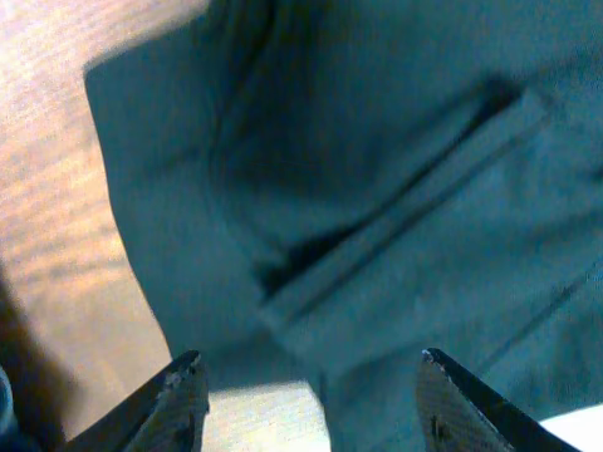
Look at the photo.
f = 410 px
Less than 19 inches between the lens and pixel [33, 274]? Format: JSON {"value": true}
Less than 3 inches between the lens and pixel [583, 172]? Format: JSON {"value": false}
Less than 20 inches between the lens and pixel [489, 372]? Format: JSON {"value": true}
